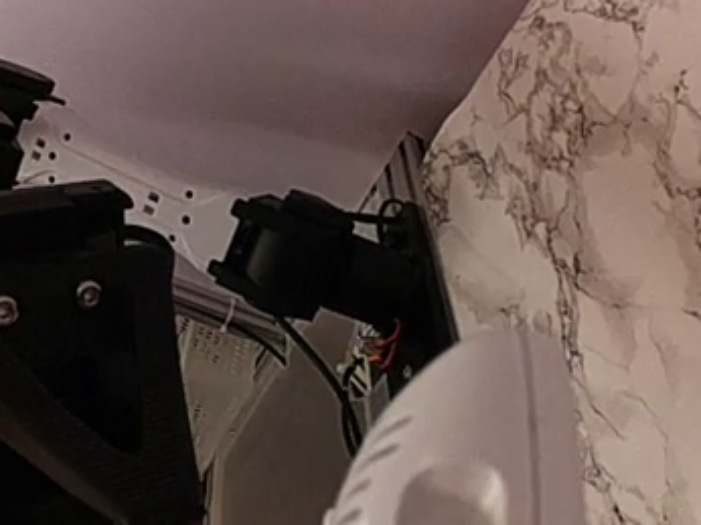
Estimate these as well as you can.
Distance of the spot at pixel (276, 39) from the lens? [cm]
64.0 centimetres or so.
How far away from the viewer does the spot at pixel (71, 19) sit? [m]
Roughly 0.615 metres.
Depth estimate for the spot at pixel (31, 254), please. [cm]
About 16.4 centimetres from the camera.
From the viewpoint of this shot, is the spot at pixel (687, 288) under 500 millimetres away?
yes
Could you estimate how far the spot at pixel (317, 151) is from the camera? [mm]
Depth: 720 millimetres.
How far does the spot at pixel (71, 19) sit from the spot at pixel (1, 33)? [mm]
About 81 millimetres.
